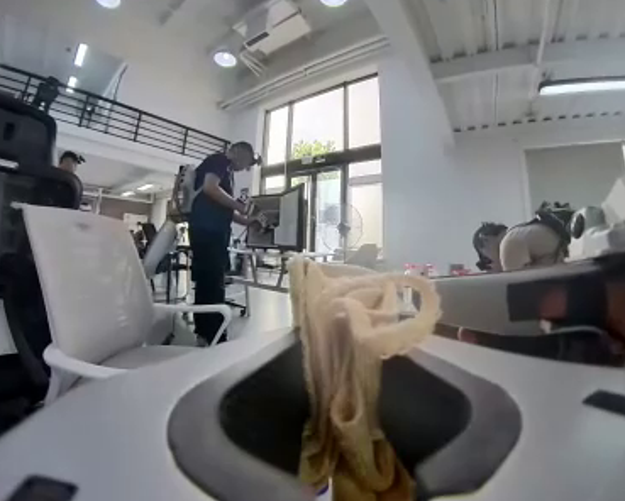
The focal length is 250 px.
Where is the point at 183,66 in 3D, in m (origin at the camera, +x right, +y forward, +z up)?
(-3.126, 4.717, 4.139)

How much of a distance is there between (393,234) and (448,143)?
1.731 m

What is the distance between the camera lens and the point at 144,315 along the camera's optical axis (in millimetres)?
827

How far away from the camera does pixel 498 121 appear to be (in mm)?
2865

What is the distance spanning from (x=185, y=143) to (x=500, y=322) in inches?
252.45

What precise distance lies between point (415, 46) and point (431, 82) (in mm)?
534

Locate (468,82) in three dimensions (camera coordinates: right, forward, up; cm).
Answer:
(169.0, 209.1, 177.4)

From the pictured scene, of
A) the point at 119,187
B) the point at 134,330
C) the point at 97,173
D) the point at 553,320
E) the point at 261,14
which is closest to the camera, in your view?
the point at 553,320

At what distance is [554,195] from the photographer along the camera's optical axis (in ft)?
9.158

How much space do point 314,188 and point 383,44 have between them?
317.4cm

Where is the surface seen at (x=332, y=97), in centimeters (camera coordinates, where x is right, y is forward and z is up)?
(40.6, 484.9, 327.7)

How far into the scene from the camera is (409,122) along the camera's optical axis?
3799 millimetres

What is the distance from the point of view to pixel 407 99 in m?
3.742

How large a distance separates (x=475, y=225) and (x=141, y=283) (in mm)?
4038

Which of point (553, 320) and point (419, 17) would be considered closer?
point (553, 320)

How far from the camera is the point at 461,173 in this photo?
136.18 inches

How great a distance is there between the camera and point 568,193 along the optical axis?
2674 millimetres

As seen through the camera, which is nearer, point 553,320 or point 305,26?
point 553,320

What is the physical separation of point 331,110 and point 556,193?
4467mm

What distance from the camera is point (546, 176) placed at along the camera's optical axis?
9.267ft

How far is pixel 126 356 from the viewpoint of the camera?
71.7 cm

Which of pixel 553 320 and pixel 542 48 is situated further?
pixel 542 48

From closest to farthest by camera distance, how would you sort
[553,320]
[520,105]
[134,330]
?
[553,320] < [134,330] < [520,105]
